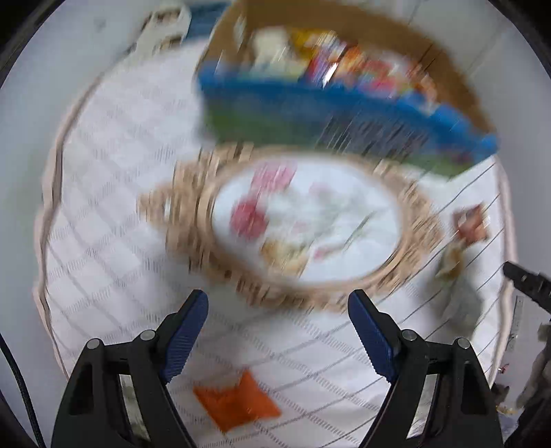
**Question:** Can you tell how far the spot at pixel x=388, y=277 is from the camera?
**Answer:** 22.5cm

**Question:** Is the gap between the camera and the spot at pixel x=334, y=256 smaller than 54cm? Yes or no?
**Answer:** yes

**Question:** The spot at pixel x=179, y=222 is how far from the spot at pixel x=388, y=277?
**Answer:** 25.2cm

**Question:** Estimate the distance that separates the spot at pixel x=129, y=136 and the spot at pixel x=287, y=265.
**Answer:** 26.1cm

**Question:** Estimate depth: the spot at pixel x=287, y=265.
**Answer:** 22.5cm

